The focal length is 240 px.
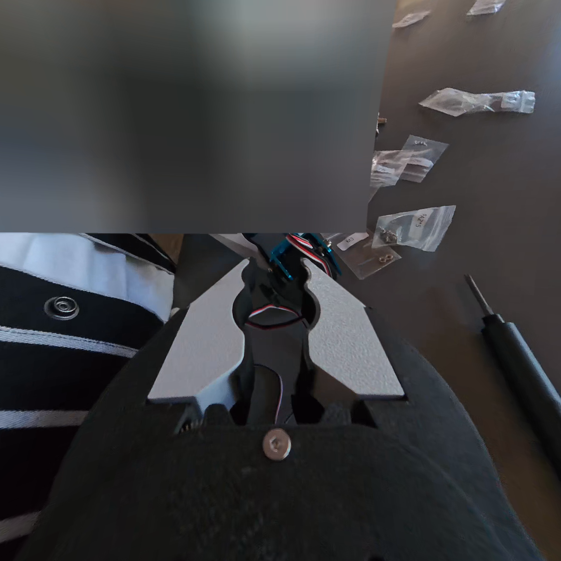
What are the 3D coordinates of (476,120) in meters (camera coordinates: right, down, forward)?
(0.210, -0.171, 0.252)

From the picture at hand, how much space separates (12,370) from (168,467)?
4.06 inches

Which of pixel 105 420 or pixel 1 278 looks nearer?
pixel 105 420

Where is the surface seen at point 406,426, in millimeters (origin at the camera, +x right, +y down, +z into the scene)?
(30, 35, 57)

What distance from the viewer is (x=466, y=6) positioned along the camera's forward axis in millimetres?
396

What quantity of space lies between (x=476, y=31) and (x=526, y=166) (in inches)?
12.14

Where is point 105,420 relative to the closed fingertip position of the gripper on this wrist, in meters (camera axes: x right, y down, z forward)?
(-0.042, 0.048, -0.095)

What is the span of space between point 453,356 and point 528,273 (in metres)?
0.081

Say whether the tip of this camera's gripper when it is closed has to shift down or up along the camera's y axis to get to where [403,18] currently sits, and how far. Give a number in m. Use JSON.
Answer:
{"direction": "up", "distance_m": 0.477}

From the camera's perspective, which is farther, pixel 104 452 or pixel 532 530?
pixel 532 530

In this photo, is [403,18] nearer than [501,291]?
No

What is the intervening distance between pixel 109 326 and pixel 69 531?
0.119 metres

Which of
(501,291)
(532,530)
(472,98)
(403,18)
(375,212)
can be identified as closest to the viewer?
(532,530)

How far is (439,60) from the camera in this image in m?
0.335

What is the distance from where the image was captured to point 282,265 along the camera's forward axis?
158mm

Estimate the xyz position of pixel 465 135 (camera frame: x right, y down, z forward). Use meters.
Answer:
(0.193, -0.152, 0.246)

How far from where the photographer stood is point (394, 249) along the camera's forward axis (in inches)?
7.91

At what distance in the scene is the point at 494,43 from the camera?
31.7cm

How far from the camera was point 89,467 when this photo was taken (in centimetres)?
5.0

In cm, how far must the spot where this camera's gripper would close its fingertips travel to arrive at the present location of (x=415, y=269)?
11.4

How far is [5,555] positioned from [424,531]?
0.596 ft

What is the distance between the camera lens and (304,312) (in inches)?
4.44

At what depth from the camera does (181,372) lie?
69 millimetres

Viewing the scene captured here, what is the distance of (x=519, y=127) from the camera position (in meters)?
0.230

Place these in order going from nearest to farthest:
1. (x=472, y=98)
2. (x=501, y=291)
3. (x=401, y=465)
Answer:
(x=401, y=465), (x=501, y=291), (x=472, y=98)

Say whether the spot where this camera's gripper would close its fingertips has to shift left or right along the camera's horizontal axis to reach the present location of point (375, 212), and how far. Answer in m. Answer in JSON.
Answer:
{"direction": "right", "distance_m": 0.093}
